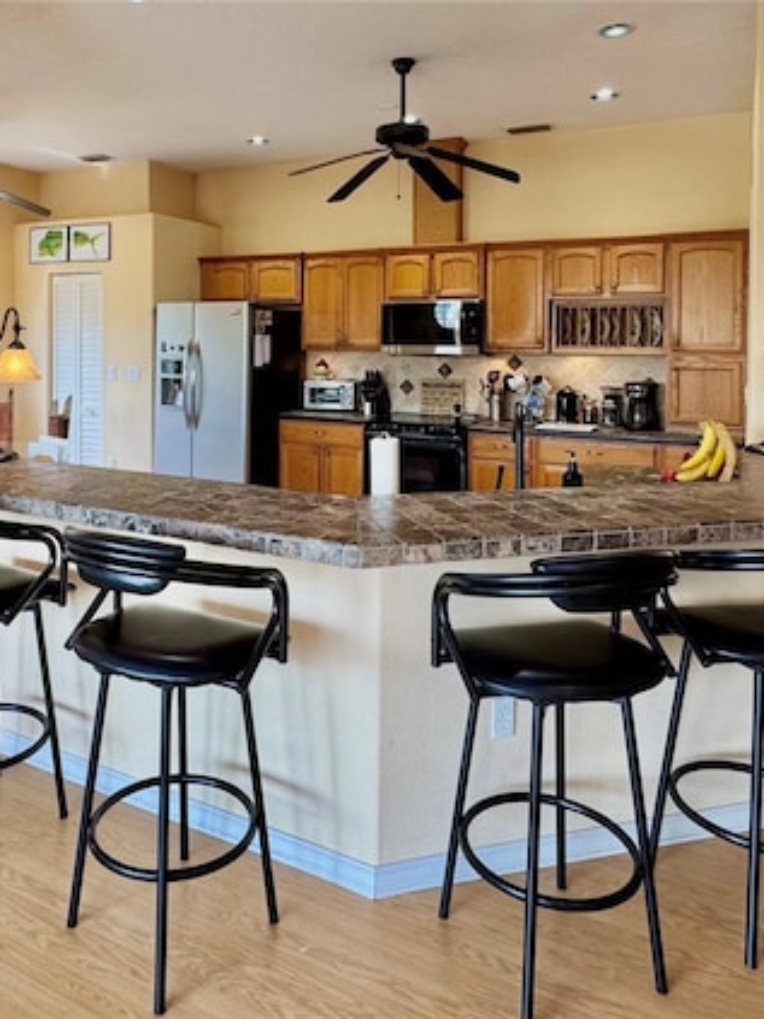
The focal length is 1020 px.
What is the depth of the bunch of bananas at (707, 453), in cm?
349.4
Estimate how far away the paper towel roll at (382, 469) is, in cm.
288.5
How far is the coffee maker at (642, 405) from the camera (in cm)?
675.8
